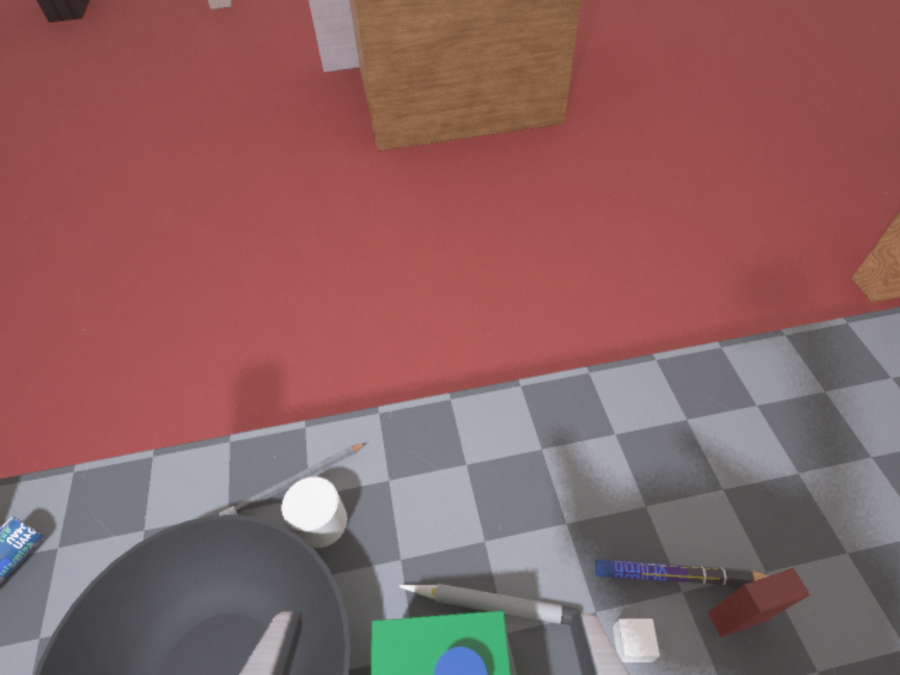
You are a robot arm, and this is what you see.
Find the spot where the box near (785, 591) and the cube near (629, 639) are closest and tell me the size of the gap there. Roughly 4.2 cm
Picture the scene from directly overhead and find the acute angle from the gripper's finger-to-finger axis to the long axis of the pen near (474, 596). Roughly 10°
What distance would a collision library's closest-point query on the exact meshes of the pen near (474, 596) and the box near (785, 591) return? Roughly 8.2 cm
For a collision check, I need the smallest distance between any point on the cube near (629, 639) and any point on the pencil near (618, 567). Roughly 2.7 cm
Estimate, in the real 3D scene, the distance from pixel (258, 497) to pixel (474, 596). Roughly 17.2 cm
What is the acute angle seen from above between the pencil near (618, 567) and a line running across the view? Roughly 4°
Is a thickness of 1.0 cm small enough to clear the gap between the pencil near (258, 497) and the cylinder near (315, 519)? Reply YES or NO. YES
